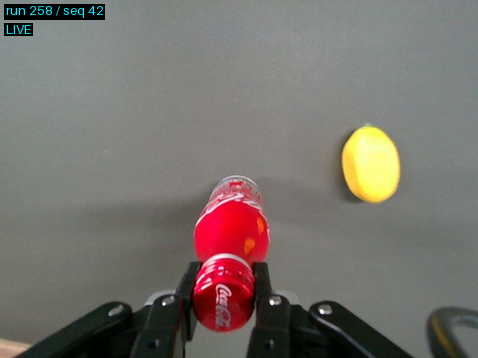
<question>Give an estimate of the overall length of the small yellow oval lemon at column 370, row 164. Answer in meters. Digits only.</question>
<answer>0.089</answer>
